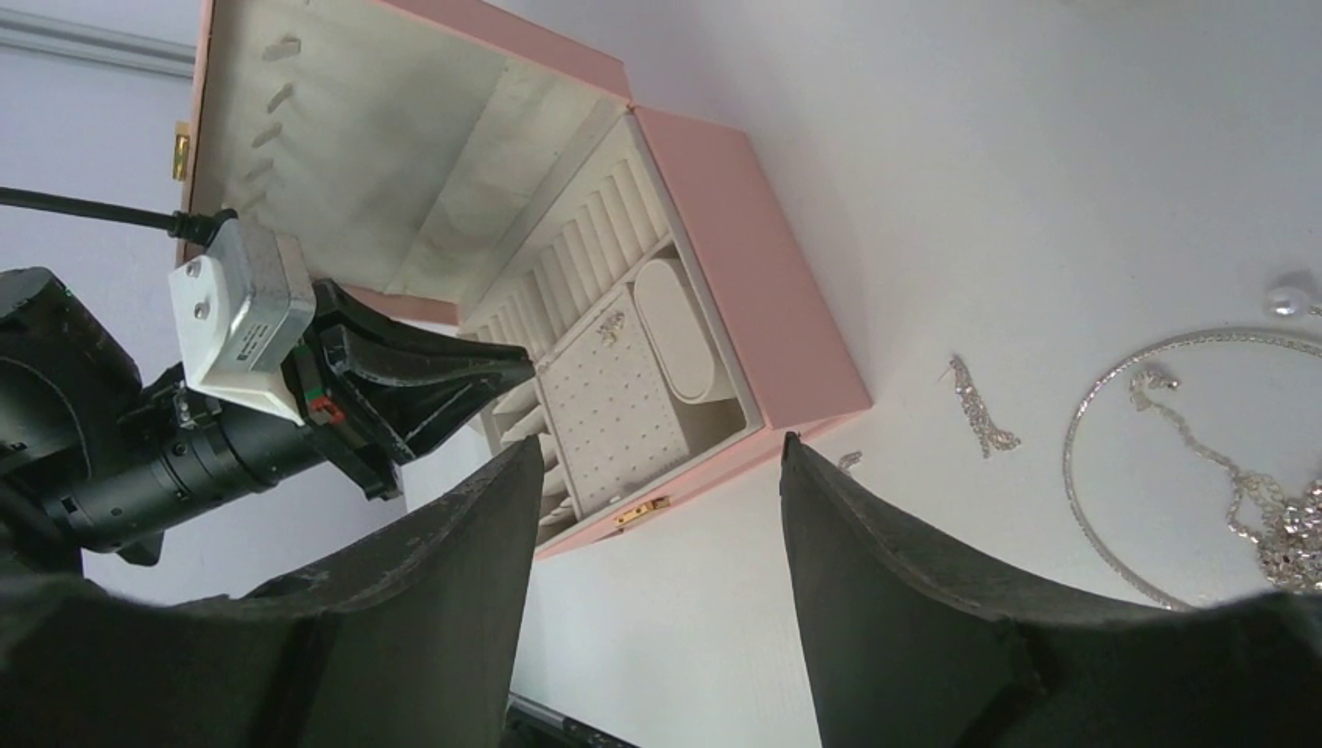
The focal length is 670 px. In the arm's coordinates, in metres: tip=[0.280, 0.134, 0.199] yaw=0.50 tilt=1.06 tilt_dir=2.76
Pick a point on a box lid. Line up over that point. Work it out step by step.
Box lid: at (392, 112)
Where the gripper would land: (1011, 367)
Offset right in the picture ≈ -0.220 m
Offset up in the picture ≈ 0.112 m
Picture right, in the arm's axes = (cos(yaw), sin(yaw)) = (cos(0.50), sin(0.50)) = (0.878, 0.479)
Picture up, in the arm's axes = (-sin(yaw), cos(yaw)) = (-0.479, 0.878)
Move = offset right × picture right + offset up × picture up = -0.220 × (0.878, 0.479) + 0.112 × (-0.479, 0.878) = (-0.247, -0.007) m
New position = tip + move = (0.280, 0.134) + (-0.247, -0.007) = (0.033, 0.127) m
Length of the move = √((-0.247)² + (-0.007)²) = 0.247 m
Lined up before moving (within 0.02 m)? 0.247 ≥ 0.02, so no
